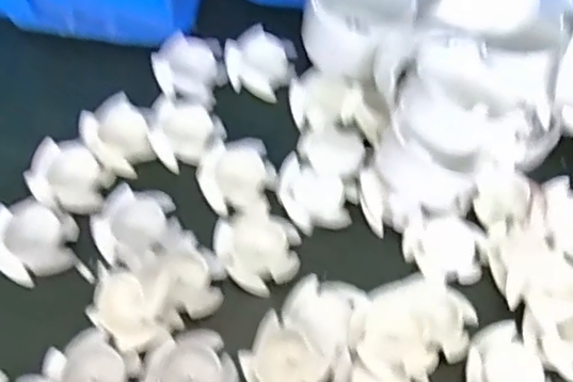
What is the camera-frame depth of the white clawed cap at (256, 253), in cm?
34.1
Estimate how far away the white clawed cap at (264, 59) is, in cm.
41.4
